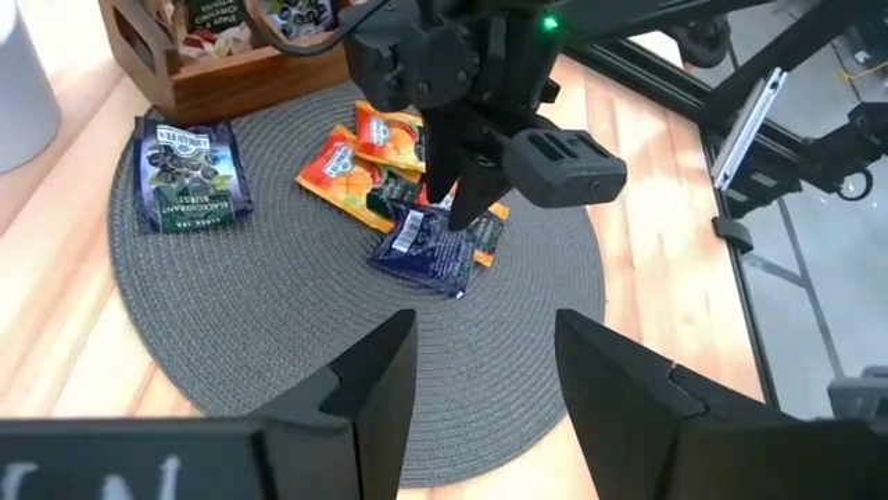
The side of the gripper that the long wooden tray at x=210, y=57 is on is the left.
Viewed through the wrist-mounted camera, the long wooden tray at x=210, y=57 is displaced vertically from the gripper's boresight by 3 inches up.
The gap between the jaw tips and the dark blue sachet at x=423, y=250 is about 8 inches.
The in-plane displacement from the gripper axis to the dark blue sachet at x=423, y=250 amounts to 1 inch left and 2 inches down.
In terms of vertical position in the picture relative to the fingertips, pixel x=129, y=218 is further up.
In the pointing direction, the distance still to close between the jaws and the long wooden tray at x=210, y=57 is 8 inches.
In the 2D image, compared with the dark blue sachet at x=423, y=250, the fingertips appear lower.
